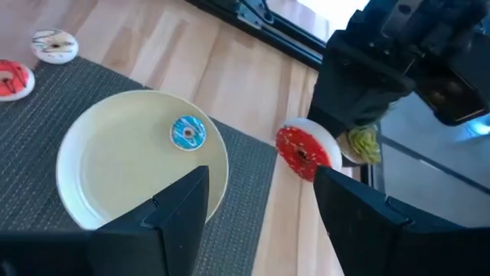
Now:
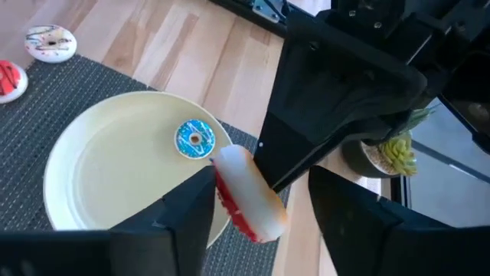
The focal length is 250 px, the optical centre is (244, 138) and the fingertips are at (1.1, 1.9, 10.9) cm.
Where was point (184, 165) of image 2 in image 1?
[179, 156]
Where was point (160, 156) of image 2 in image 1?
[158, 149]
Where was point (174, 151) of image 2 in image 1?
[170, 143]
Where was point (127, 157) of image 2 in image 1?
[128, 149]
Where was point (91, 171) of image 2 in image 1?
[96, 161]
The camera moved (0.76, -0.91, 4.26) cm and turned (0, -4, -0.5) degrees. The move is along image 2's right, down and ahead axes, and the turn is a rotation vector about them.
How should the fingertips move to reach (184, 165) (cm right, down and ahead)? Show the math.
Match in image 1: (179, 156)
Lens distortion: small, but the point shifts too little to triangulate reliably
Depth by eye ≈ 30.0 cm
Right of the camera = (x − centre x) × depth ÷ focal length = (184 − 244) × 30.0 ÷ 250 = -7.2 cm
Down from the camera = (y − centre y) × depth ÷ focal length = (165 − 138) × 30.0 ÷ 250 = 3.2 cm
From the fingertips = (right, down, depth) − fingertips = (-7.2, 3.2, 30.0) − (1.1, 1.9, 10.9) = (-8.3, 1.3, 19.1) cm
Would the fingertips close on that exact spot? no
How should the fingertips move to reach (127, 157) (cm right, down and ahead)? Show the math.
Match in image 1: (128, 149)
Lens distortion: small
Corrected for the turn = (128, 149) rotated by (0, 4, 0.5) degrees = (148, 148)
Disparity in x = 148 − 127 = 21 px
Pixels from centre = 148 − 244 = -96 px
Depth = (focal length × move right − pixels from centre × move ahead) ÷ disparity = (250 × 0.76 − (-96) × 4.26) ÷ 21 = (190 − (-408.96)) ÷ 21 = 598.96 ÷ 21 = 28.5 cm
Right of the camera = (x − centre x) × depth ÷ focal length = (127 − 244) × 28.5 ÷ 250 = -13.3 cm
Down from the camera = (y − centre y) × depth ÷ focal length = (157 − 138) × 28.5 ÷ 250 = 2.2 cm
From the fingertips = (right, down, depth) − fingertips = (-13.3, 2.2, 28.5) − (1.1, 1.9, 10.9) = (-14.4, 0.3, 17.6) cm
Would the fingertips close on that exact spot? no
